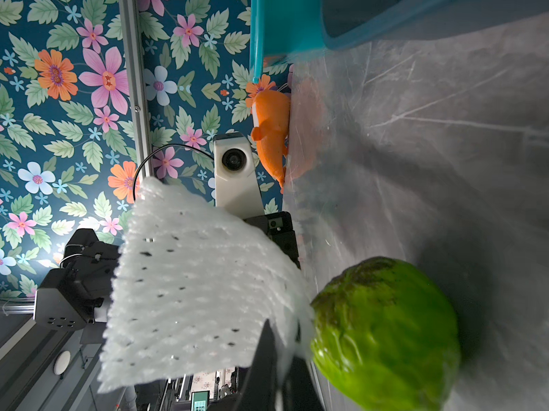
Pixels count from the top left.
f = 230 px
### Which is closest to the camera between pixel (508, 39) and pixel (257, 372)?
Pixel (257, 372) is nearer the lens.

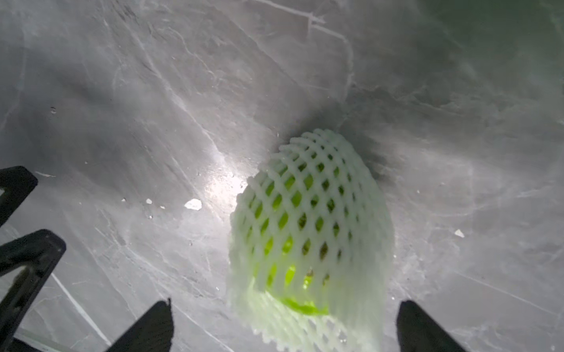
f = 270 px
### Which is closest to the camera between pixel (45, 343) and pixel (118, 110)?
Pixel (118, 110) is nearer the lens.

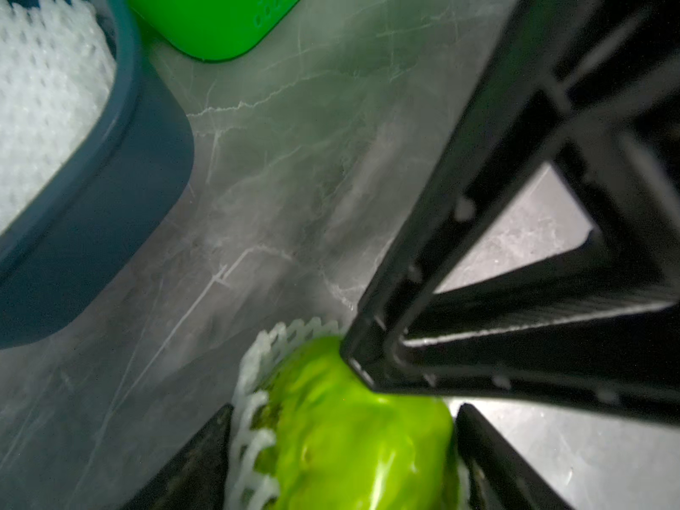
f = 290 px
### Which is closest to the camera between pixel (356, 489) and pixel (70, 165)?
Pixel (356, 489) is nearer the lens.

